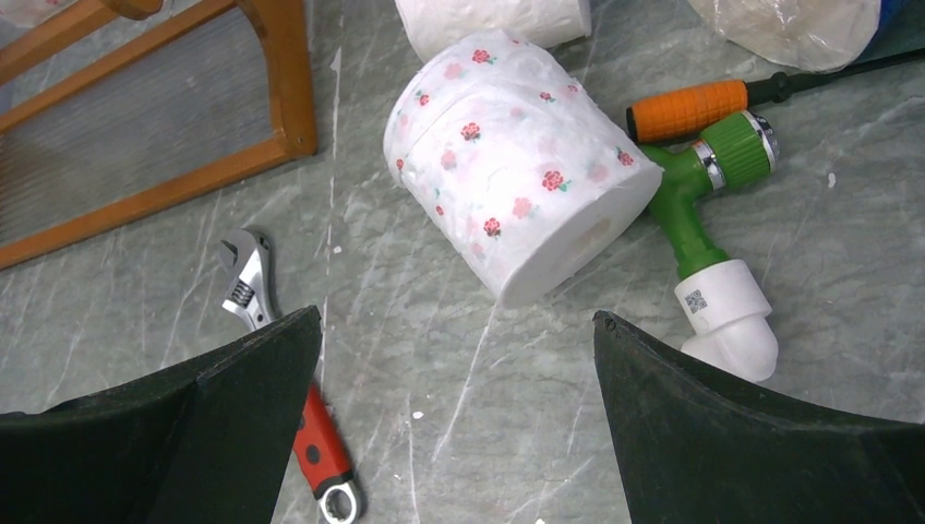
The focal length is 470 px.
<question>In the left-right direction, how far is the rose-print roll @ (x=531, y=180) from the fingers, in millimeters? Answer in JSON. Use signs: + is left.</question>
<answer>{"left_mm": -33}</answer>
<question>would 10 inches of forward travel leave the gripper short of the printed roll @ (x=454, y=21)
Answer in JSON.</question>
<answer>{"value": false}</answer>
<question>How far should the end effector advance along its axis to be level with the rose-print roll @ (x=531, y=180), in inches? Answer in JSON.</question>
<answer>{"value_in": 3.3}</answer>
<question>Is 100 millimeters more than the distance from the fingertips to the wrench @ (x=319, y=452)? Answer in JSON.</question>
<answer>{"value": false}</answer>
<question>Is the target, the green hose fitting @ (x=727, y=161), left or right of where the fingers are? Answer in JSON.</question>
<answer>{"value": "right"}</answer>
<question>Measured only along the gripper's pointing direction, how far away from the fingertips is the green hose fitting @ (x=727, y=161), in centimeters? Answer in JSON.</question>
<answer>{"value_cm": 12.0}</answer>
